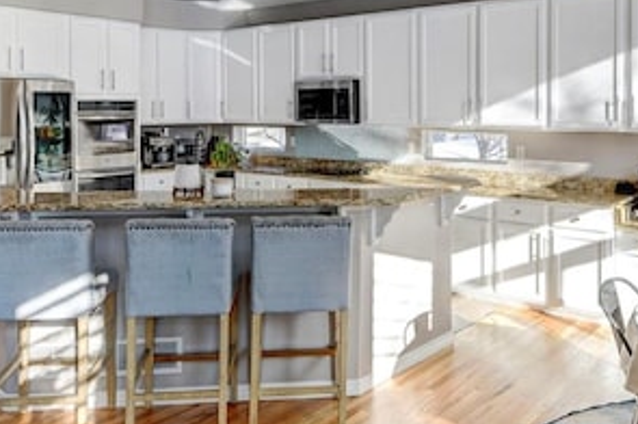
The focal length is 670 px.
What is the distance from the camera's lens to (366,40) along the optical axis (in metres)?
6.10

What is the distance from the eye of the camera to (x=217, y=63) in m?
7.42

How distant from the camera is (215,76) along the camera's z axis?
293 inches

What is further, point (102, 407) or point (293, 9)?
point (293, 9)

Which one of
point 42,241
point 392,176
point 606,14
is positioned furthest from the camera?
point 392,176

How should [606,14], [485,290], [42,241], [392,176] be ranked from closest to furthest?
[42,241], [606,14], [485,290], [392,176]

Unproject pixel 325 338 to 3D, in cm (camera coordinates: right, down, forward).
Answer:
(5, 66, 373)

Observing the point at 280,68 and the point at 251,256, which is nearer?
the point at 251,256

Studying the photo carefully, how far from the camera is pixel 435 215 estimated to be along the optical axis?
13.4 feet

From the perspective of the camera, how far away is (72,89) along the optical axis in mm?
6215

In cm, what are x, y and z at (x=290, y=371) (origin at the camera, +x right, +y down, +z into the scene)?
(-14, 83, 376)

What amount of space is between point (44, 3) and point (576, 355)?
5.26 meters

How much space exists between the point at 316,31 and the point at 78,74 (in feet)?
7.43

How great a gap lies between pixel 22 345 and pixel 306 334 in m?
1.40

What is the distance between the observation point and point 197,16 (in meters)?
7.28

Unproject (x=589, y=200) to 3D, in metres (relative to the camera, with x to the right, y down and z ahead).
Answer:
(2.03, -0.10, 4.93)

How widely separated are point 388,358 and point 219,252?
1.36m

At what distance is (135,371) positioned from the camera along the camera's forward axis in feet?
10.9

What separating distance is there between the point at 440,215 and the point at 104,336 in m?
1.97

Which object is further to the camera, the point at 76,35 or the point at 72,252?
the point at 76,35

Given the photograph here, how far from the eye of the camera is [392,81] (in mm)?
5942

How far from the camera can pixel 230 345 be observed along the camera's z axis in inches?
143

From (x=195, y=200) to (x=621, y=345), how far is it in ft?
6.69
